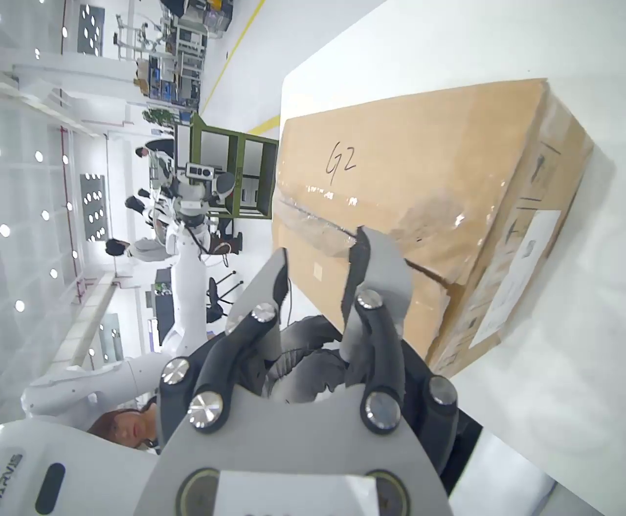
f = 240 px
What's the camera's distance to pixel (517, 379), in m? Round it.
Around 0.25 meters.

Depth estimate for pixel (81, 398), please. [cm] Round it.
42 centimeters, roughly.

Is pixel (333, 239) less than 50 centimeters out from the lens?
Yes.

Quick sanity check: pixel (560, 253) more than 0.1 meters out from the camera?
Yes.

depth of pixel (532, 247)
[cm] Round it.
19 centimeters from the camera.

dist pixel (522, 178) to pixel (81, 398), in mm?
My estimate is 742 millimeters.

